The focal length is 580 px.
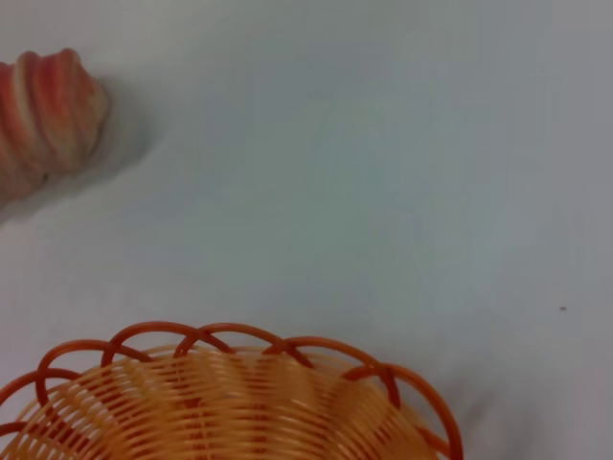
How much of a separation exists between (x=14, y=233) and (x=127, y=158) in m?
0.064

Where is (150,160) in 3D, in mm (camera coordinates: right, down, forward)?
(-78, -34, 281)

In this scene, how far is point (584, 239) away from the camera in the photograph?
22.9 centimetres

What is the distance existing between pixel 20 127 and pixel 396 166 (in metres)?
0.165

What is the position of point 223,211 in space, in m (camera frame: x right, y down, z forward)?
(-0.041, -0.009, 0.263)

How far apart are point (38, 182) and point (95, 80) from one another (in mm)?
56

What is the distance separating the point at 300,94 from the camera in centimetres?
27.8

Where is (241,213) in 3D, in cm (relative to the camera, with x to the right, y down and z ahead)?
(-3.2, -0.8, 26.1)

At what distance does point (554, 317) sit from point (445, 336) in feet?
0.133

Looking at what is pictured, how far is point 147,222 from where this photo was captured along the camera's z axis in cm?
26.9

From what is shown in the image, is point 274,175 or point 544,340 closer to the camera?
point 544,340

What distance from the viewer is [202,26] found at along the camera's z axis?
305 mm

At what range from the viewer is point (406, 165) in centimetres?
25.5

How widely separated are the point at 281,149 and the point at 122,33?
0.119 m

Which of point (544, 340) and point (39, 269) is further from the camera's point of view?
point (39, 269)

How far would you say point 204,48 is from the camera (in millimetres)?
300

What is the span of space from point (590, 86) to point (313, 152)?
0.123 metres

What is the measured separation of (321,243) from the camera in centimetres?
24.9

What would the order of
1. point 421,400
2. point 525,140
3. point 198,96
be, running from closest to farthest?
point 421,400 → point 525,140 → point 198,96

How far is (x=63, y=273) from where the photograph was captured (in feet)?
0.877

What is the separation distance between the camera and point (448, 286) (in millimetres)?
232

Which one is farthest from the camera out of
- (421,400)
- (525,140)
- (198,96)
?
(198,96)

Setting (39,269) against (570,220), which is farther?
(39,269)
